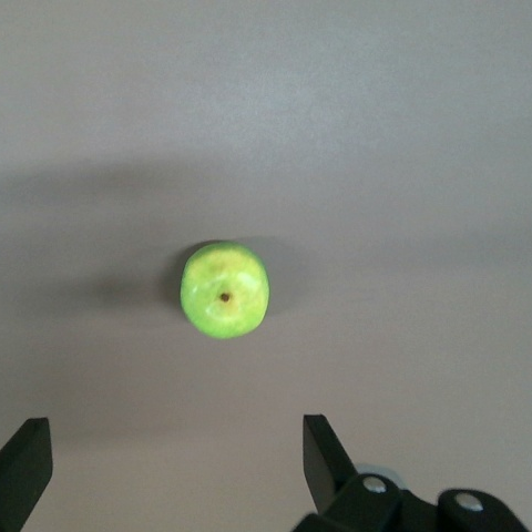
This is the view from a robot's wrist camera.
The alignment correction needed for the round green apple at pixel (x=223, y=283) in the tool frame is 2.7 cm to the right and 2.7 cm up.
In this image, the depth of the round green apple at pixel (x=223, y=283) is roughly 34.2 cm.
